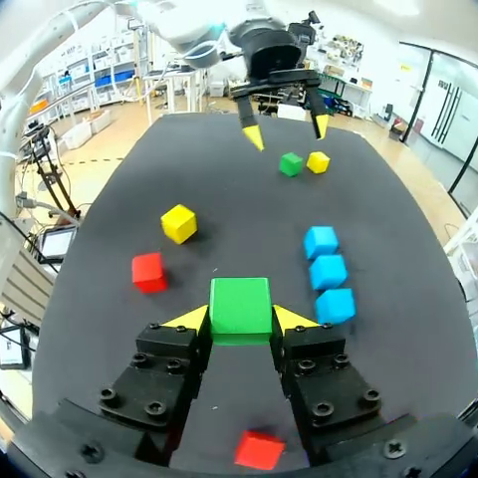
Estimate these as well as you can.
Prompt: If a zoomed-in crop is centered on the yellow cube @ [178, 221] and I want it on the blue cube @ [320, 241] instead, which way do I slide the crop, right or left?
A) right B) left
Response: A)

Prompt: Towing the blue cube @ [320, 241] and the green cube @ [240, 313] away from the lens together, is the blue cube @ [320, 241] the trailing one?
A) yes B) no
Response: B)

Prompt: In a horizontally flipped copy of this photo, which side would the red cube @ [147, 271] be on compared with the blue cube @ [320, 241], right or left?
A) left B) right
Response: B)

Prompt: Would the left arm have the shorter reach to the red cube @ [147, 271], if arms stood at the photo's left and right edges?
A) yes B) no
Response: A)

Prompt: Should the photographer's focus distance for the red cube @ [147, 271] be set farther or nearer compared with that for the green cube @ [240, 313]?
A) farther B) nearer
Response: A)

